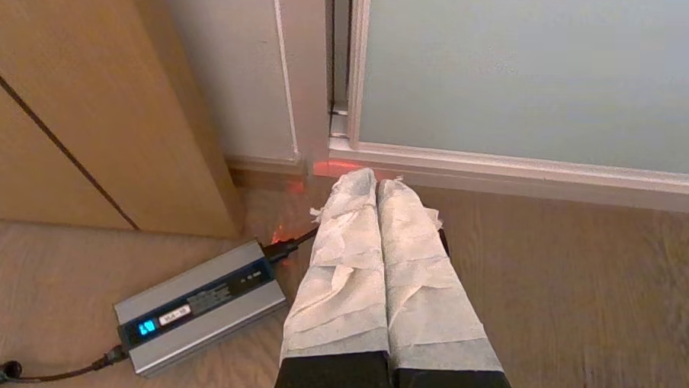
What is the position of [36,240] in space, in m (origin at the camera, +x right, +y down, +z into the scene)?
(-0.488, 0.073, 0.757)

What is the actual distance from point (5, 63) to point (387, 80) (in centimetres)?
41.1

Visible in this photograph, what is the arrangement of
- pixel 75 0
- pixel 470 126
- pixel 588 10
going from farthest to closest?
pixel 470 126 > pixel 588 10 > pixel 75 0

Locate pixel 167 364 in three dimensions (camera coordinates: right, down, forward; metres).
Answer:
(-0.243, 0.233, 0.657)

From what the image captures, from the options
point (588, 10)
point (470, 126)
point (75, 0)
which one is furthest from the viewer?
point (470, 126)

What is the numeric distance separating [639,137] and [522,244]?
22.0 cm

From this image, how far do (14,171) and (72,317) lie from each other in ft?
0.81

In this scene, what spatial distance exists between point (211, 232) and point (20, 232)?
12.61 inches

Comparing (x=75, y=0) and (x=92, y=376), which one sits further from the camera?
(x=92, y=376)

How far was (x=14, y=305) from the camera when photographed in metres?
0.71

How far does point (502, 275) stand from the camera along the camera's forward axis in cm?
75.7

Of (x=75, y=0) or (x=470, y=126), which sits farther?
(x=470, y=126)

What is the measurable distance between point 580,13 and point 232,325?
1.841 feet

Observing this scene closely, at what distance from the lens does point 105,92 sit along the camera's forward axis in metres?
0.43

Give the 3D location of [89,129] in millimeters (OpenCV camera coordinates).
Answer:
(-258, -66, 488)

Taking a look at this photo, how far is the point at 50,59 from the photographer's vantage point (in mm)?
396

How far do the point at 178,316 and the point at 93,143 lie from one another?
0.881 feet

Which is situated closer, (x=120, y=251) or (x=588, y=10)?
(x=588, y=10)

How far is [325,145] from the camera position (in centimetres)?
74.7

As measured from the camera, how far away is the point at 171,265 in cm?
75.0

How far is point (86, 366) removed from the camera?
68.5 centimetres

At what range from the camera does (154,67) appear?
0.40 metres

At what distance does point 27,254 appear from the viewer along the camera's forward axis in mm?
747
